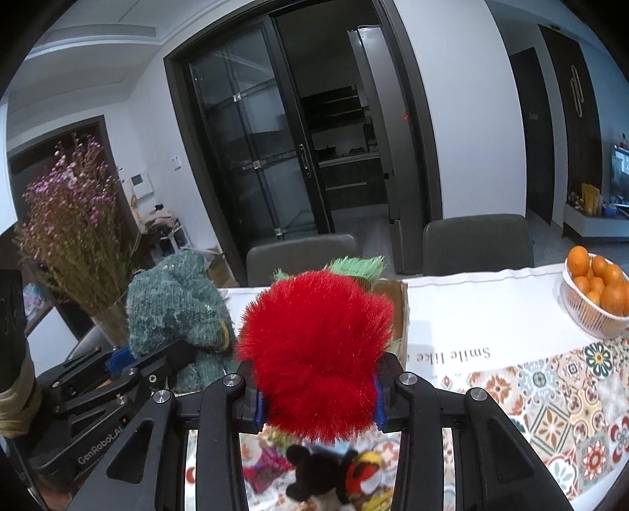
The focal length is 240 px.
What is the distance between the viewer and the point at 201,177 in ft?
4.894

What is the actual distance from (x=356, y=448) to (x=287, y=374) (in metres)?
0.311

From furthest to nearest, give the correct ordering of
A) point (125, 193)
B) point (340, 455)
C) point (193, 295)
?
point (125, 193) > point (340, 455) > point (193, 295)

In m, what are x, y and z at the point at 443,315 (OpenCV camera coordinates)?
(0.268, 0.094, 0.463)

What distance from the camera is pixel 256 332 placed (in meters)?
0.093

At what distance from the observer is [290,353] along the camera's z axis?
7.9 centimetres

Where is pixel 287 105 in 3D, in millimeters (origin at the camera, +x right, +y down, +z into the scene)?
(-178, -975, 1185)

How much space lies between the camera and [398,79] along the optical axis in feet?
3.509

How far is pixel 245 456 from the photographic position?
0.975ft

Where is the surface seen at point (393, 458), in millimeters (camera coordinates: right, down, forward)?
(106, 263, 253)

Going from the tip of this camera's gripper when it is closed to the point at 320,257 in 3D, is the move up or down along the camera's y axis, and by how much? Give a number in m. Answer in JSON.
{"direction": "up", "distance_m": 0.075}

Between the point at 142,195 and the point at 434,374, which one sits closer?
the point at 434,374

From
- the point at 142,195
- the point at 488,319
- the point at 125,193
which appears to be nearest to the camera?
the point at 488,319

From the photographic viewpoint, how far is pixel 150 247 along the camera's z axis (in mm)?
1646

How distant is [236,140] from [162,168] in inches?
27.32

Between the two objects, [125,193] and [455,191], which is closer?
[455,191]

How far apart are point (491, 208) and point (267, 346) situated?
4.999ft

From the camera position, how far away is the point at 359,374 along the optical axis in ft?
0.257

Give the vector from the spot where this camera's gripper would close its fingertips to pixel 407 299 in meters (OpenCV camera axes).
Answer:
(0.121, 0.003, 0.187)

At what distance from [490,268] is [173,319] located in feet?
2.362

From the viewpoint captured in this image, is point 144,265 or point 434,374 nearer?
point 434,374

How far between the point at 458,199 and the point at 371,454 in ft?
4.394

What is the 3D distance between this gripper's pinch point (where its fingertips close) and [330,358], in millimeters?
52

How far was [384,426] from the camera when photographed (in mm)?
65

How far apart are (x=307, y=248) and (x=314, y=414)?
0.639m

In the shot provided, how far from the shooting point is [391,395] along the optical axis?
0.239 ft

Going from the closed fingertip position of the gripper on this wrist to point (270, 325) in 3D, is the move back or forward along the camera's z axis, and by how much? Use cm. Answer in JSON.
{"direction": "back", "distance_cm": 3.9}
